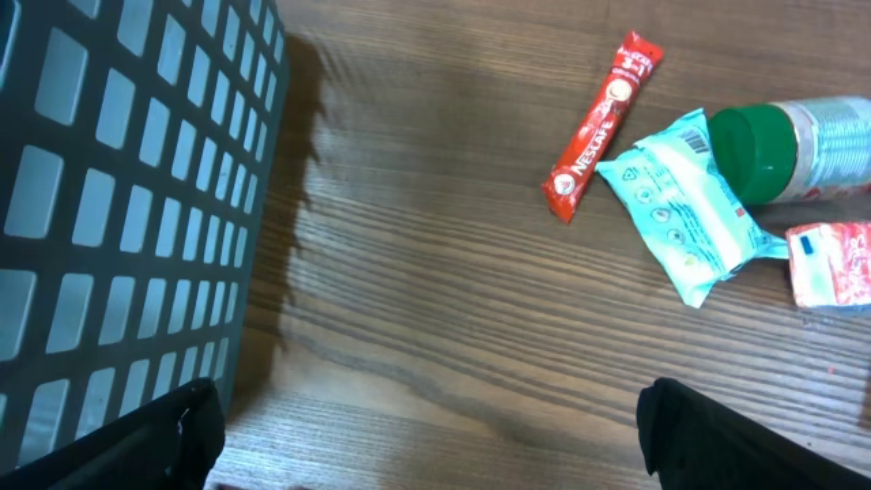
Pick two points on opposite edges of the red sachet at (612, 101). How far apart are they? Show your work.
True span ≈ 15.0 cm
Edge pixels: (552, 209), (647, 41)
Span in the image = sqrt((647 - 552)^2 + (209 - 41)^2) = 193 px
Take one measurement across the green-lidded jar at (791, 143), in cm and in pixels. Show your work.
True span ≈ 6.1 cm
Edge pixels: (788, 102), (796, 199)
Span in the image = sqrt((796 - 788)^2 + (199 - 102)^2) = 97 px
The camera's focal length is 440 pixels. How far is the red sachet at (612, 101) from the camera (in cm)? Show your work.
Depth = focal length * true span / span in the image = 440 * 15.0 / 193 = 34.2 cm
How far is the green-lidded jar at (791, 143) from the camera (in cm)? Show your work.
Depth = focal length * true span / span in the image = 440 * 6.1 / 97 = 27.7 cm
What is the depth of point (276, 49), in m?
0.306
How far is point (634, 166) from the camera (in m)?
0.306
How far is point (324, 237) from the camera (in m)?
0.341
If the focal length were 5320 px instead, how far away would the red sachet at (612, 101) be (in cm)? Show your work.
Depth = focal length * true span / span in the image = 5320 * 15.0 / 193 = 413.5 cm
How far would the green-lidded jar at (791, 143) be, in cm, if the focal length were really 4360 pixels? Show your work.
Depth = focal length * true span / span in the image = 4360 * 6.1 / 97 = 274.2 cm
